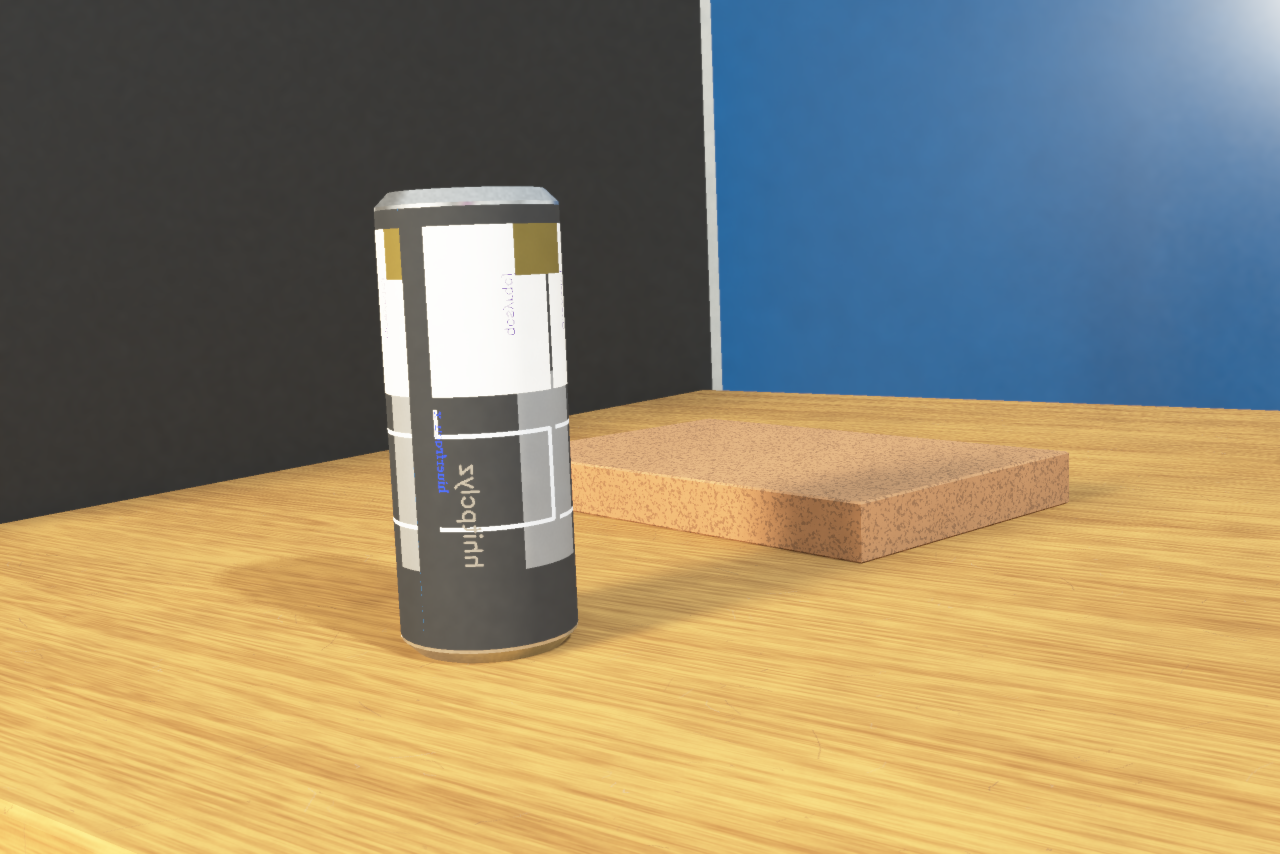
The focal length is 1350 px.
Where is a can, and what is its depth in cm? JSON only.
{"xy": [477, 420], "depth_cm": 37.3}
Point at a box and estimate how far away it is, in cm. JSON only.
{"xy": [811, 485], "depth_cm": 52.0}
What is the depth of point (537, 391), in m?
0.38
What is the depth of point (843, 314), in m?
1.95
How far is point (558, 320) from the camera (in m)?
0.39
